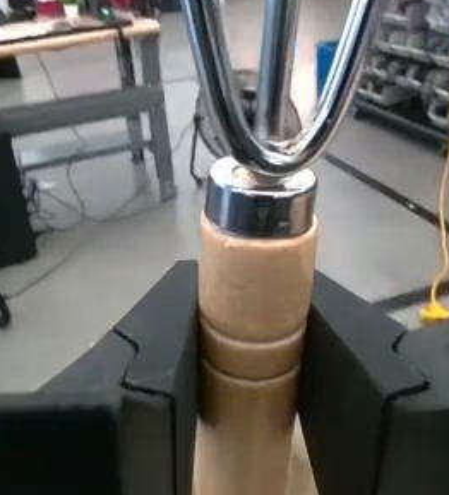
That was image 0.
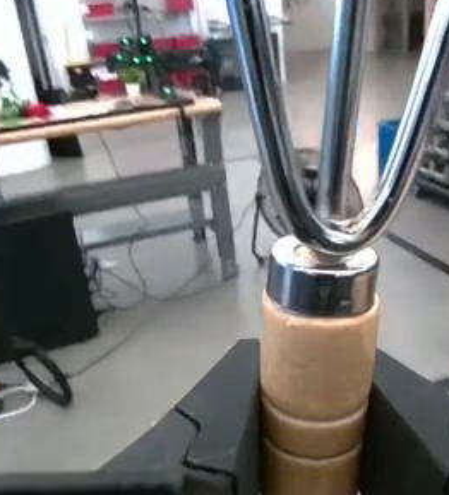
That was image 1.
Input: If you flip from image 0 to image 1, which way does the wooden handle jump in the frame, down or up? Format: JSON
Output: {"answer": "down"}
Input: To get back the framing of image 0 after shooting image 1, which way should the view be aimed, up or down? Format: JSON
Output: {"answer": "down"}
